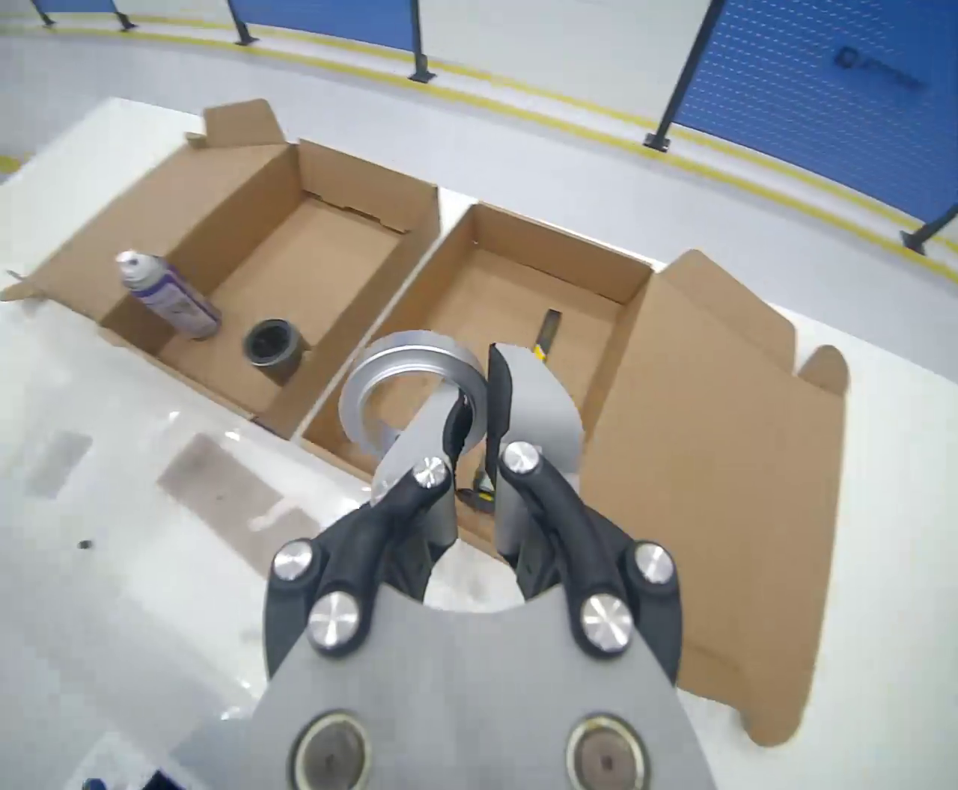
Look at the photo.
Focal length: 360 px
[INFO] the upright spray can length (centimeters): 11.3
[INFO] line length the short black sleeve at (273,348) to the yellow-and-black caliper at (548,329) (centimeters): 28.4
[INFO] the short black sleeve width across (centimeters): 5.6
